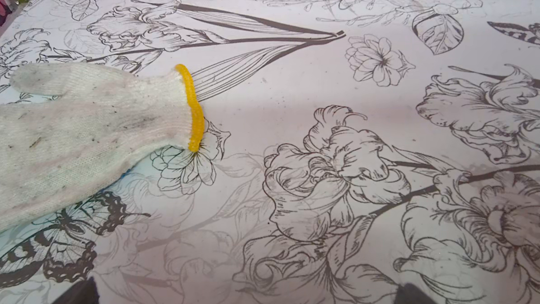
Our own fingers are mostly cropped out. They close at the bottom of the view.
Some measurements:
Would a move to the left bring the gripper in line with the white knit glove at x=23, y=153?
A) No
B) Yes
B
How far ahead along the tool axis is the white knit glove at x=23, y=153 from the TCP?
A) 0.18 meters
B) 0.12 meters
B
